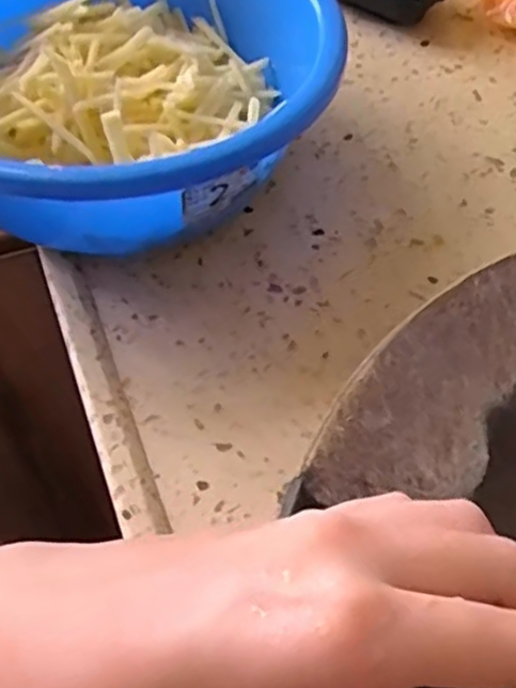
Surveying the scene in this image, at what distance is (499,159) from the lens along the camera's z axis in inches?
13.96

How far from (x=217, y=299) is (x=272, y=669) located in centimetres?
19.4

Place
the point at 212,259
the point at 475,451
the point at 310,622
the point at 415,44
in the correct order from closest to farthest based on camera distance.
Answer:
the point at 310,622 → the point at 475,451 → the point at 212,259 → the point at 415,44

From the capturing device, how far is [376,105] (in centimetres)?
37.9

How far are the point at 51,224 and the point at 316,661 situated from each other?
0.678 ft

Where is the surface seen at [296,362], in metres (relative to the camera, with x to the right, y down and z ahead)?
(0.015, 0.008, 0.287)

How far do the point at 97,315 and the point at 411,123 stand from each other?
0.615ft

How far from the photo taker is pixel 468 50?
0.406 meters

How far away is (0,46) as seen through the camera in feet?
1.221

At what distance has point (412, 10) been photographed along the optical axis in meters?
0.410

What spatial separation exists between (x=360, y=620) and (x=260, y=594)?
0.069 ft

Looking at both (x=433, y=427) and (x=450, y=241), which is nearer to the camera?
(x=433, y=427)

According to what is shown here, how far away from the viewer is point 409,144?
361mm

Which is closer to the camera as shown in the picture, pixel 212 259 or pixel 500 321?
pixel 500 321

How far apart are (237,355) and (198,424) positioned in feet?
0.110

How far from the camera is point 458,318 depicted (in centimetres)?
24.3

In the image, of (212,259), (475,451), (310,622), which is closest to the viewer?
(310,622)

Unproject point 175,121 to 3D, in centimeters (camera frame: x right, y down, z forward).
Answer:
(-3.5, -9.5, 32.1)

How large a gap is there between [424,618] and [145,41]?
0.960ft

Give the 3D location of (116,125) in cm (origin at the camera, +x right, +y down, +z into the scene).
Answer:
(-5.5, -8.6, 29.7)

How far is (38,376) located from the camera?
51.8cm

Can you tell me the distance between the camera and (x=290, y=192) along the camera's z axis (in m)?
0.344

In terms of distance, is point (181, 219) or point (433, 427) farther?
point (181, 219)
